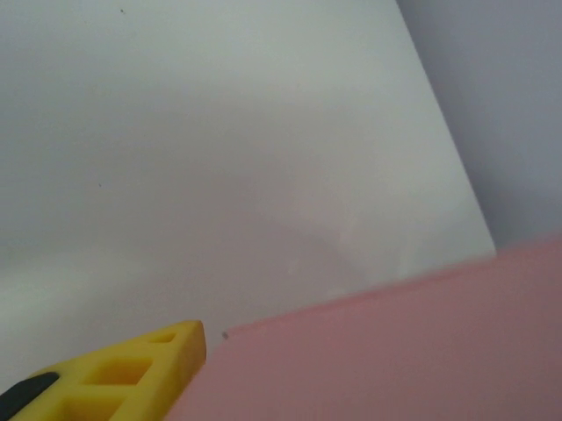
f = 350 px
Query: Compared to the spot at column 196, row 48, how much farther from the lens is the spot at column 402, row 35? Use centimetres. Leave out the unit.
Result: 32.2
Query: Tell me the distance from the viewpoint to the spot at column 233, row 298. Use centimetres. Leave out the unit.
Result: 22.9
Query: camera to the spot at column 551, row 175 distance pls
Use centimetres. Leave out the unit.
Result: 58.3
